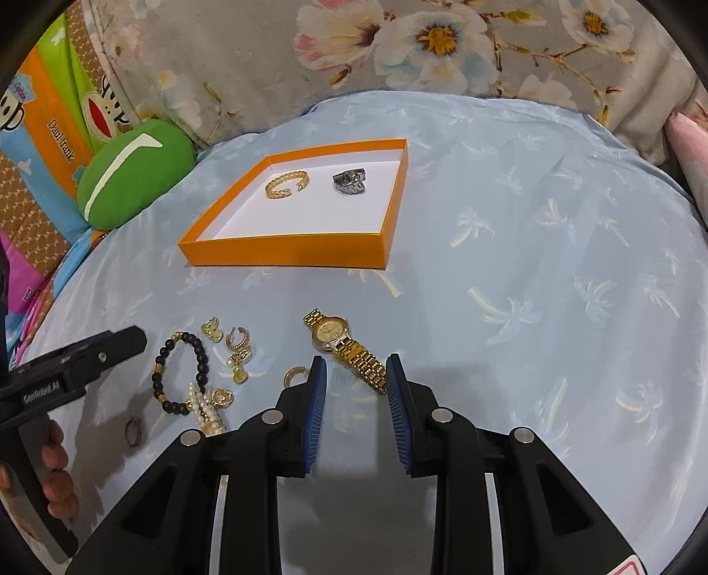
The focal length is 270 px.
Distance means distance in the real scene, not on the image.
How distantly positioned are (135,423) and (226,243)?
16.8cm

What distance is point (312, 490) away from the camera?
107 mm

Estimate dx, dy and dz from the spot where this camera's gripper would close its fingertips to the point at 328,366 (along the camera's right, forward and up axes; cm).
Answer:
(-1.7, 2.3, -0.3)

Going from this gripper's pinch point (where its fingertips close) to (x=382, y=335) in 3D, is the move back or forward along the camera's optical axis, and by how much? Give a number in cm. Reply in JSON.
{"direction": "forward", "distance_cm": 3.0}

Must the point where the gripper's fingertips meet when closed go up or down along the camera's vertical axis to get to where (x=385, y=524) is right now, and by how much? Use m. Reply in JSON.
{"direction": "down", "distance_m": 0.065}

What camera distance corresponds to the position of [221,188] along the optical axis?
0.380 m

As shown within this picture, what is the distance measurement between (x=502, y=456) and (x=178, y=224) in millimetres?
446

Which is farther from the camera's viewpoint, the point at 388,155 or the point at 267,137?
the point at 267,137

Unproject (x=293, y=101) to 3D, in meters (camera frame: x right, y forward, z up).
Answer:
(-0.130, 0.455, 0.408)

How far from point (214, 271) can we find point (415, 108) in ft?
1.251

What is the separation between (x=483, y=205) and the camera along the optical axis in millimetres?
228

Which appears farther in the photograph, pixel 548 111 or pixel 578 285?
pixel 548 111

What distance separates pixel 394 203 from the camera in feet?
0.722

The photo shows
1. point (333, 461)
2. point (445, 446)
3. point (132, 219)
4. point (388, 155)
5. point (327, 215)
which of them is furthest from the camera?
point (132, 219)

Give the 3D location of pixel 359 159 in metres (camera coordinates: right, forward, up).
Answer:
(0.005, 0.327, 0.181)

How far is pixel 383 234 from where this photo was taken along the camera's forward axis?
0.178 metres

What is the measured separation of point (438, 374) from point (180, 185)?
0.597 metres

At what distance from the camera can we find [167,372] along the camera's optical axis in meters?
0.167

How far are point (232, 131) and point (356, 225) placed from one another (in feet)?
1.710

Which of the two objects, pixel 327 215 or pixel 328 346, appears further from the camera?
pixel 327 215

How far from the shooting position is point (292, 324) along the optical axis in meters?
0.178

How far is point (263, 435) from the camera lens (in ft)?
0.223

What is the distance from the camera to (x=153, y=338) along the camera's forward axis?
193 mm

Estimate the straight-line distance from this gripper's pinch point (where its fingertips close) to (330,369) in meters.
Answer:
0.027

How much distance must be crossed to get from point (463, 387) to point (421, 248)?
11.4 cm

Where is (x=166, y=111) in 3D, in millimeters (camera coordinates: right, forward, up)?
(-486, 451, 476)

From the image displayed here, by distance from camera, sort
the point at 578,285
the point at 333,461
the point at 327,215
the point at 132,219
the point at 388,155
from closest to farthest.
the point at 333,461 < the point at 578,285 < the point at 327,215 < the point at 388,155 < the point at 132,219
